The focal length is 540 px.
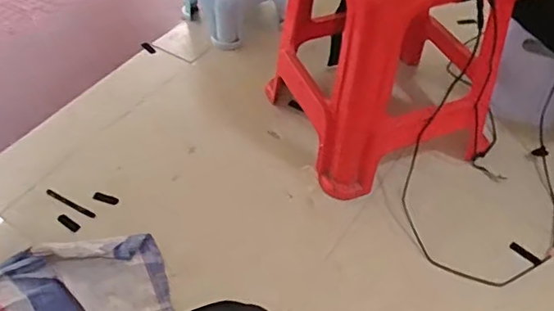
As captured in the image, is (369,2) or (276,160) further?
(276,160)

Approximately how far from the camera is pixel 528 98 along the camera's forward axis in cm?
123.0

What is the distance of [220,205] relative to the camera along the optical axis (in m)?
1.09

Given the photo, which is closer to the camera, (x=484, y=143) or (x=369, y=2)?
(x=369, y=2)

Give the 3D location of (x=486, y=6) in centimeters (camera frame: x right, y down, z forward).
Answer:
(34.0, -24.2, 88.2)

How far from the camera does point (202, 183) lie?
1.13 m

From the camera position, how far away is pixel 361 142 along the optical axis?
3.366 ft

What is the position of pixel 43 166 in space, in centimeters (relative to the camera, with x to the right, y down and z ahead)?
(-47.5, 2.2, 110.1)

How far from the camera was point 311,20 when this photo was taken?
122.1 centimetres

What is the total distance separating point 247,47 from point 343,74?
486mm

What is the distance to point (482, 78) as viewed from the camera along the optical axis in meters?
1.01

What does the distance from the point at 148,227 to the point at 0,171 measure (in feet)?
1.03

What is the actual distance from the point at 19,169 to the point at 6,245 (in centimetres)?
15.2

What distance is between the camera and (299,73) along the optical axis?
1218mm

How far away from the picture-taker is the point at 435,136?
42.28 inches

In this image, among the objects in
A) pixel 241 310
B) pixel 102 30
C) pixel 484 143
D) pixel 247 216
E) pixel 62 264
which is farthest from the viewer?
pixel 102 30

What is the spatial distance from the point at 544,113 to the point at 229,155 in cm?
71.4

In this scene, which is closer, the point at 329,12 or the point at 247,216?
the point at 247,216

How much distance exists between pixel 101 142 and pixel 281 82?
42.6cm

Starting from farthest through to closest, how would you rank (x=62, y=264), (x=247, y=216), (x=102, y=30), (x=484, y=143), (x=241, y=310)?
(x=102, y=30) → (x=484, y=143) → (x=247, y=216) → (x=62, y=264) → (x=241, y=310)

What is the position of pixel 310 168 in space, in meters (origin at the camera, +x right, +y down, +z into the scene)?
(0.070, 0.027, 1.148)

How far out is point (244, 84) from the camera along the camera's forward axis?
133.7cm

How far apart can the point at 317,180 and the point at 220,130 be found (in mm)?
280
